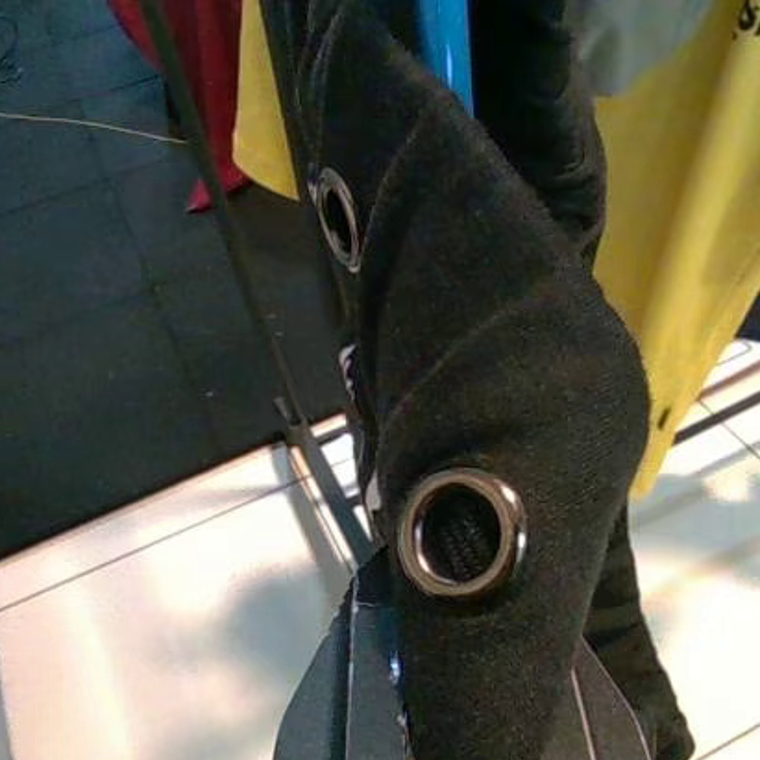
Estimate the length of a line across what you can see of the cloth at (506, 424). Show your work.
True size ~ 2.8 cm
Edge pixels: (376, 446), (646, 402)
Size in the image = sqrt((646 - 376)**2 + (446 - 402)**2) = 274 px
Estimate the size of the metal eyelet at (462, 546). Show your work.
True size ~ 1.1 cm
Edge pixels: (462, 468), (462, 596)
Size in the image = 596 - 468 = 128 px
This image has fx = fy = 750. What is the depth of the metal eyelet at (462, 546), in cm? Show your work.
Depth = focal length * true size / size in the image = 750 * 1.1 / 128 = 6.4 cm
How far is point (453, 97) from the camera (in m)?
0.078
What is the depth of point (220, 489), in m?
0.956
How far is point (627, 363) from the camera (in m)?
0.068
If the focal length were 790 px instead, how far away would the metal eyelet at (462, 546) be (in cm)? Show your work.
Depth = focal length * true size / size in the image = 790 * 1.1 / 128 = 6.8 cm
